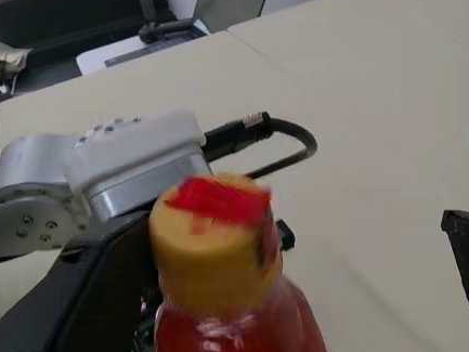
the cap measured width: 2.8 centimetres.
